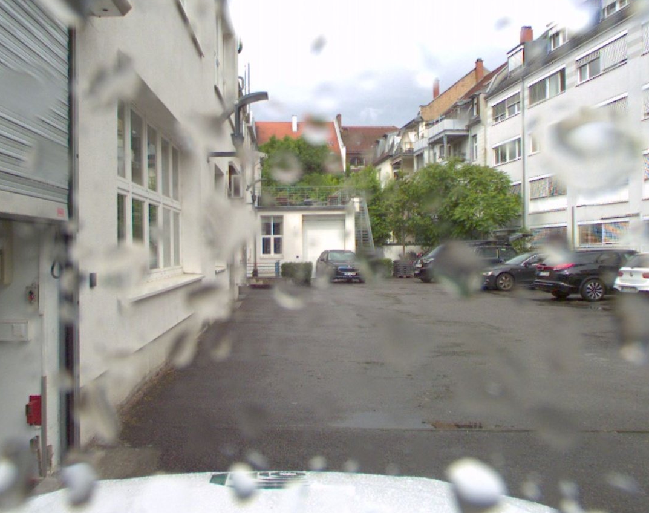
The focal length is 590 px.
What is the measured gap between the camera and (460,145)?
5100 cm

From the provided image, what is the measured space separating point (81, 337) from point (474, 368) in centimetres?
481

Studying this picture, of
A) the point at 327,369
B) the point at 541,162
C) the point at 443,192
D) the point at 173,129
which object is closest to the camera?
the point at 327,369

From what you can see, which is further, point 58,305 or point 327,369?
point 327,369

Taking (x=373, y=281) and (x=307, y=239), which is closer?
(x=373, y=281)

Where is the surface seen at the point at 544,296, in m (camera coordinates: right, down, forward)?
(6.72, 1.22, 19.50)

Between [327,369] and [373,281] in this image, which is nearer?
[327,369]

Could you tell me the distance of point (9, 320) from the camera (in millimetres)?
3685

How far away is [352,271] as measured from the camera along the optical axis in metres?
26.5

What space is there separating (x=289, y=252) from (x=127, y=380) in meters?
28.1

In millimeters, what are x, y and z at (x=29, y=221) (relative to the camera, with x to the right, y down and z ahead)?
(-1761, -208, 3285)

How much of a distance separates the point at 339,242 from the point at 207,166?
78.9 feet

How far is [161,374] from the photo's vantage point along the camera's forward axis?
21.2 ft

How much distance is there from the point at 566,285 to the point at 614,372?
1061cm

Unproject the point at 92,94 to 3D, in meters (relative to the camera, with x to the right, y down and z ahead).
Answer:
(-1.77, -1.21, 4.23)

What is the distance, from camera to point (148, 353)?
6.11 m

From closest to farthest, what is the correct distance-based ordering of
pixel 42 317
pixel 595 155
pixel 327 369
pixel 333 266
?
pixel 42 317 → pixel 327 369 → pixel 333 266 → pixel 595 155

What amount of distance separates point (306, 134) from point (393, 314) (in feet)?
177

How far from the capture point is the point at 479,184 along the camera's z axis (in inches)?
1591

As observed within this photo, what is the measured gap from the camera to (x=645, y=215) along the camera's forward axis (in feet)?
98.3

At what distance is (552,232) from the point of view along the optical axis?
1502 inches

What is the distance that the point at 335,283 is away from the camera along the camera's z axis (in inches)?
1013

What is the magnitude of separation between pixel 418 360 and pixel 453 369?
2.04 ft
